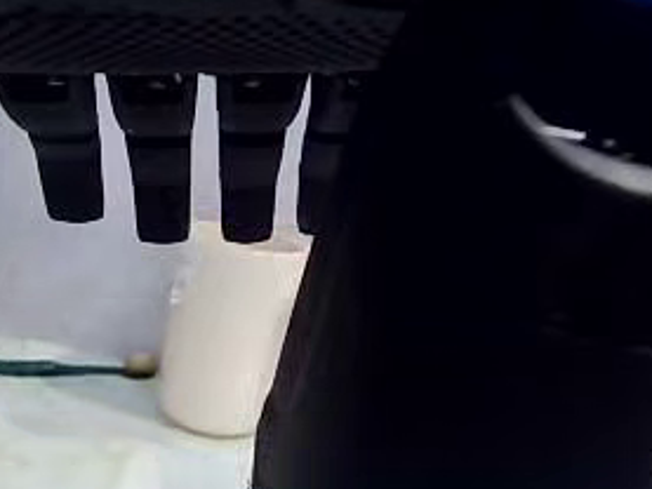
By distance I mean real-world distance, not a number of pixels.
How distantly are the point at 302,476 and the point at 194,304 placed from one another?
1.277 ft

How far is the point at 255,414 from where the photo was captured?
47.4 cm

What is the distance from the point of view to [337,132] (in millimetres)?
135

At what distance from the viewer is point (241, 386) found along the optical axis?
1.499 feet

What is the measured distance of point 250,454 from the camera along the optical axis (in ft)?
1.507

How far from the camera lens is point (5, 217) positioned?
517 millimetres

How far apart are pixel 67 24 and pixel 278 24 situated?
0.022 meters

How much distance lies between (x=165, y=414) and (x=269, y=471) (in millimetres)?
421

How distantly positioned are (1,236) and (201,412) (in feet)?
0.691

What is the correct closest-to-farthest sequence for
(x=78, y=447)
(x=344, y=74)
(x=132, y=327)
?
(x=344, y=74), (x=78, y=447), (x=132, y=327)

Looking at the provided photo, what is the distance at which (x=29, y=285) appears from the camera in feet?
1.728

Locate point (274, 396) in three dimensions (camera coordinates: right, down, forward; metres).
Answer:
(-0.005, 0.015, 0.067)

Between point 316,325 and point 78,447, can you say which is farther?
point 78,447

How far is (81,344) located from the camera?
1.751ft

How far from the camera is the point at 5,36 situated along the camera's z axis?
3.04 inches

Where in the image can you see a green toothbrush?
(1, 365)

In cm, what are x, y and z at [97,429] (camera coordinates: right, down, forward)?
(-14.9, 11.9, 44.4)

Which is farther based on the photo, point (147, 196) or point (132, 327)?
point (132, 327)
